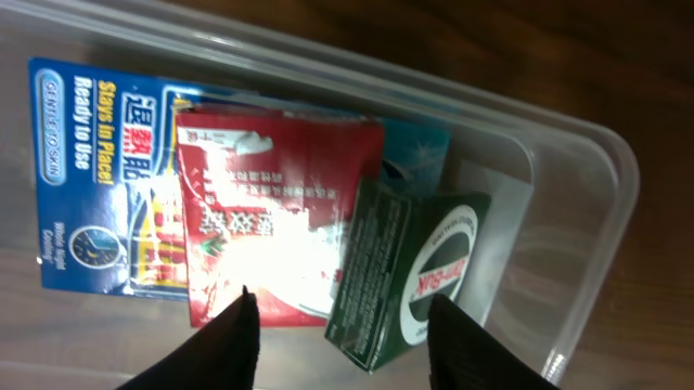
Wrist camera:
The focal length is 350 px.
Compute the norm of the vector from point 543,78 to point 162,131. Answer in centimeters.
19.1 centimeters

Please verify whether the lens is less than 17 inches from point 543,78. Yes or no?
yes

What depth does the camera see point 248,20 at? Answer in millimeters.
166 millimeters

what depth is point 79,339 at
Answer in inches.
7.9 inches

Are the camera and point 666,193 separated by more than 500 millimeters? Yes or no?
no

